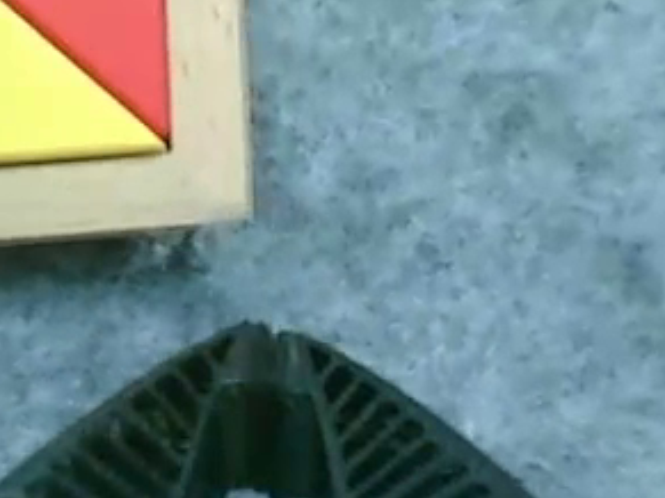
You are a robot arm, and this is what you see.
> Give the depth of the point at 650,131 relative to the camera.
13.5 cm
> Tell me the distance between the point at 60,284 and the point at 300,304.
3.2 cm
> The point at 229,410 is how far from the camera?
11.4 cm
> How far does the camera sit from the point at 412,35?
13.8 cm
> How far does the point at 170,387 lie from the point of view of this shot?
11.4 cm
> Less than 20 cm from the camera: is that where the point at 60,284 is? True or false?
true
